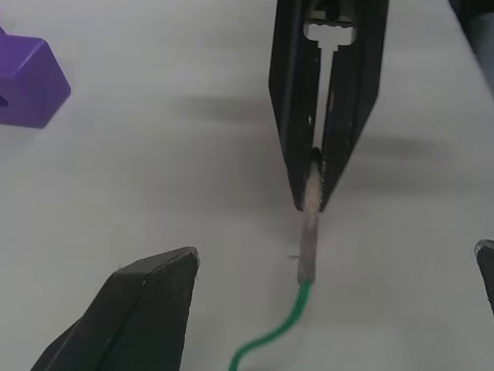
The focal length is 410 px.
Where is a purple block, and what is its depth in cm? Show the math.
Position in the image: (16, 80)
Endpoints: (12, 125), (22, 36)
Size in the image = sqrt((22 - 12)^2 + (125 - 36)^2) = 90 px
Real size ≈ 3.9 cm
Depth = focal length * real size / size in the image = 410 * 3.9 / 90 = 17.8 cm
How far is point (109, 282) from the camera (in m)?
0.075
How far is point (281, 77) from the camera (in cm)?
12.0
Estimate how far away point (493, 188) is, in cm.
16.8
